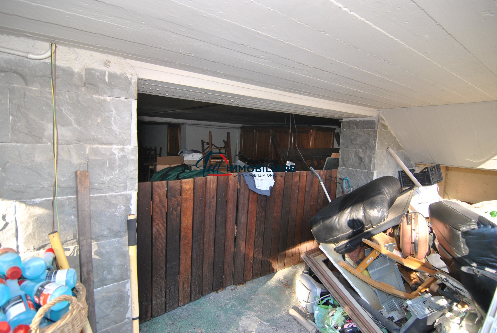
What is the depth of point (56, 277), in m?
1.087
